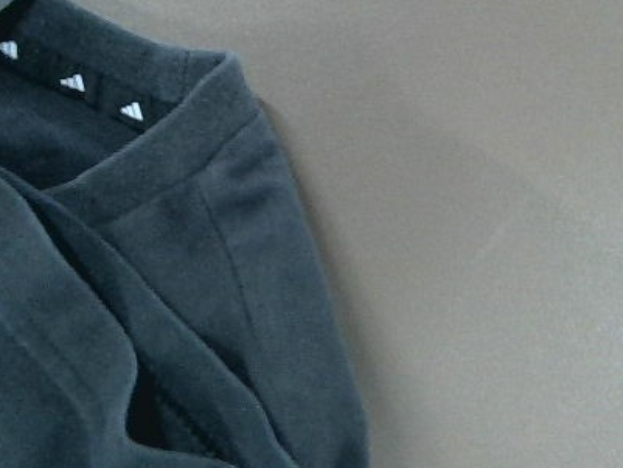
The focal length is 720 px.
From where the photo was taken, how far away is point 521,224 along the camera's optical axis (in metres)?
0.201

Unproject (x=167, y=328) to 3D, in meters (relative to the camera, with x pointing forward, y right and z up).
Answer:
(0.184, -0.037, -0.024)

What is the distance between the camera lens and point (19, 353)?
183mm

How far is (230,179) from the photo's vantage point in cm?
18.5

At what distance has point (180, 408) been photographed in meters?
0.184

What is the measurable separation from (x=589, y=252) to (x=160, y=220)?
0.115 meters

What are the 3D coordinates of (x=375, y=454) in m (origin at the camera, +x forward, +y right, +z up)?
(0.207, 0.017, -0.061)

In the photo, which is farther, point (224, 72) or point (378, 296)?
point (378, 296)

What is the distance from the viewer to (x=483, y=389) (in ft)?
0.677

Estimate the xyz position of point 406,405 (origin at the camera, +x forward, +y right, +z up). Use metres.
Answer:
(0.206, 0.026, -0.047)

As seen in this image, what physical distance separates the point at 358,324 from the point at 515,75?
79 mm

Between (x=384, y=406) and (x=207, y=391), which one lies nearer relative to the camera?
(x=207, y=391)

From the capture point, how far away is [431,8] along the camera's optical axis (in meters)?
0.191

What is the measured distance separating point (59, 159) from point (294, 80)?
6.6cm

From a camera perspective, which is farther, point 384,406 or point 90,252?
point 384,406

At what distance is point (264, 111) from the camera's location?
0.192 m

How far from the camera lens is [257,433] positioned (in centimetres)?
17.8

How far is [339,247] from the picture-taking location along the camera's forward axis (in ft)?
0.651

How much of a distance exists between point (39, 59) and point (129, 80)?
0.083 feet

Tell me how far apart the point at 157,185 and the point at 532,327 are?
0.356ft

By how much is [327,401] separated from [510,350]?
5.8cm
